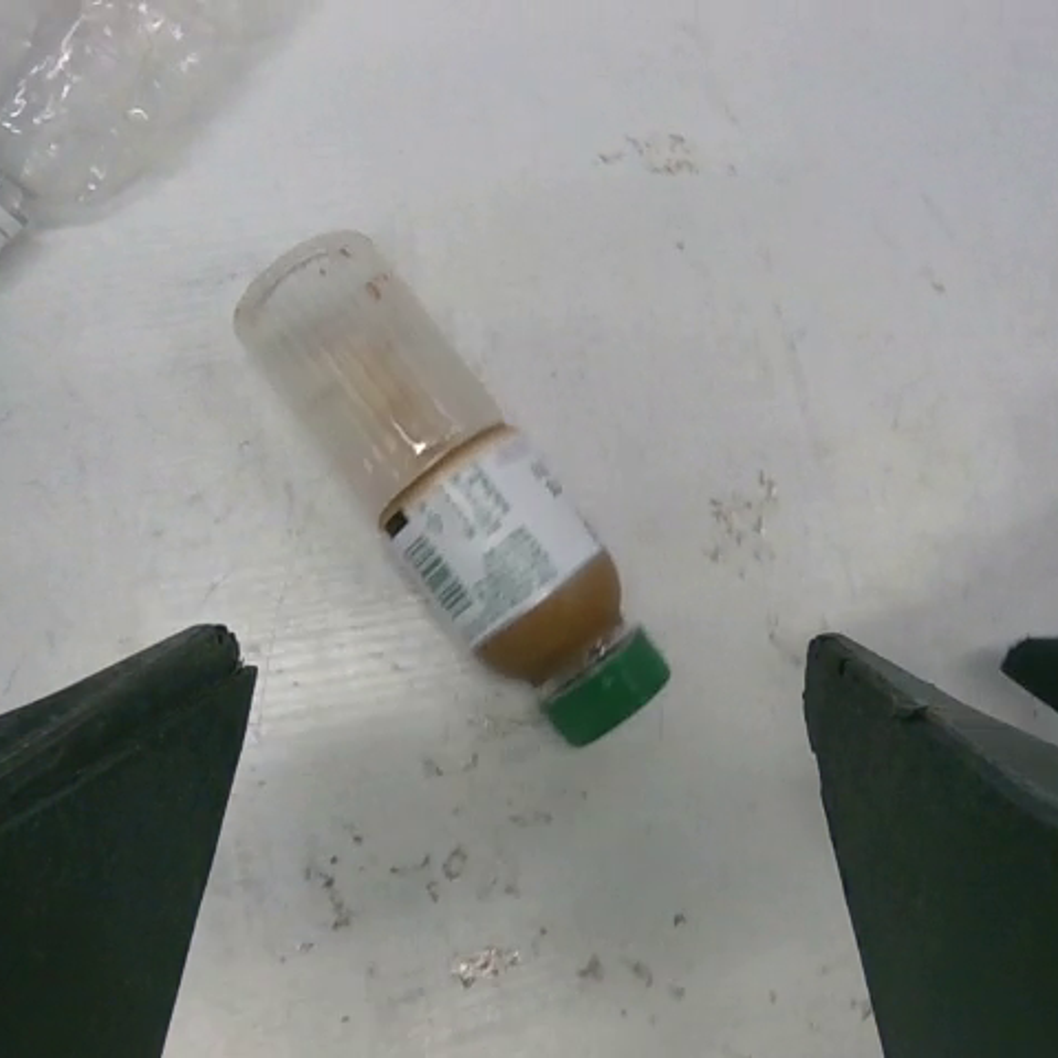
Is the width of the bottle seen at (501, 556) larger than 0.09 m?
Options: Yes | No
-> No
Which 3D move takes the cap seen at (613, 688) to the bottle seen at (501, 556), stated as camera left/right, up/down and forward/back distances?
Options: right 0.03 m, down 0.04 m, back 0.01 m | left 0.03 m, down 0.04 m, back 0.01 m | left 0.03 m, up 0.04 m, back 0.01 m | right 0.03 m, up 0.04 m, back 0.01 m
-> left 0.03 m, up 0.04 m, back 0.01 m
